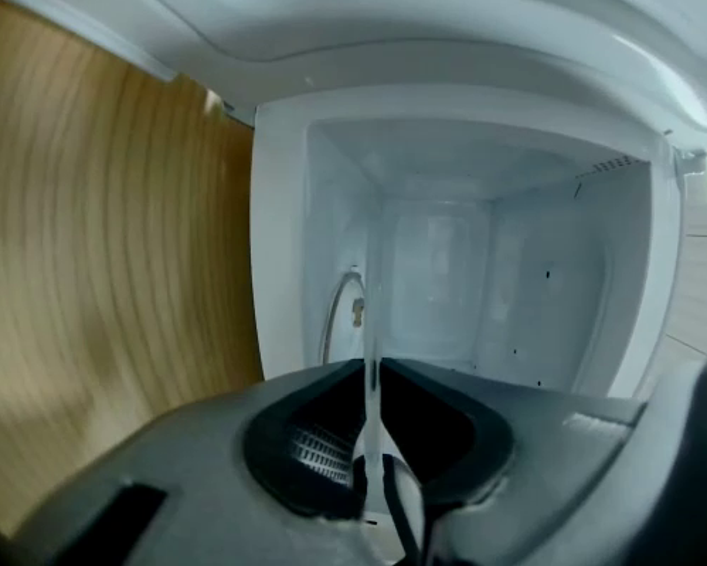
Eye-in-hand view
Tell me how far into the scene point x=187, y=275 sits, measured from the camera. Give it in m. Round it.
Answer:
0.08 m
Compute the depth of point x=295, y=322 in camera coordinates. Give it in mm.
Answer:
101 mm
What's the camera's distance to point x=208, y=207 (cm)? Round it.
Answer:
9 cm
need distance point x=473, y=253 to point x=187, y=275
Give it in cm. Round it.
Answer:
34 cm
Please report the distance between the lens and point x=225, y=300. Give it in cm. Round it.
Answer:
11 cm
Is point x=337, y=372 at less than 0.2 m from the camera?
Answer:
yep
